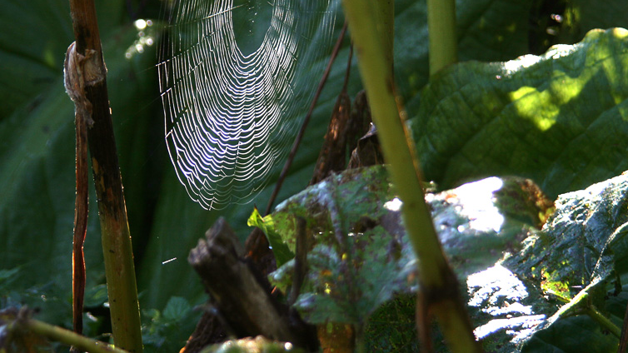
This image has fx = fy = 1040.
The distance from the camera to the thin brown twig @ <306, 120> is 820 millimetres.
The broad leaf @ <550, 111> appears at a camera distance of 828 millimetres.
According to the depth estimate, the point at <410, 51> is 1073 millimetres from the camera.
